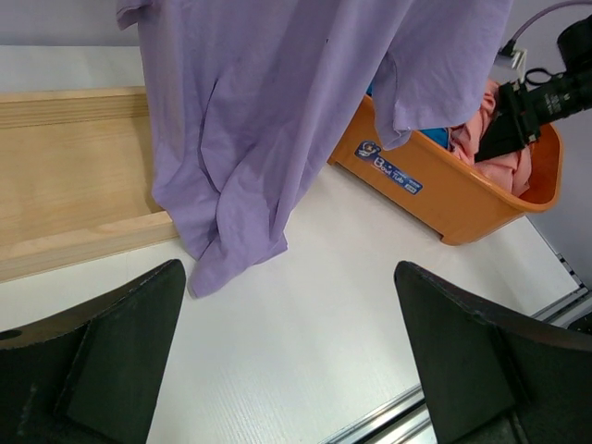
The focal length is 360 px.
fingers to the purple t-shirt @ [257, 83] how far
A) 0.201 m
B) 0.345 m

B)

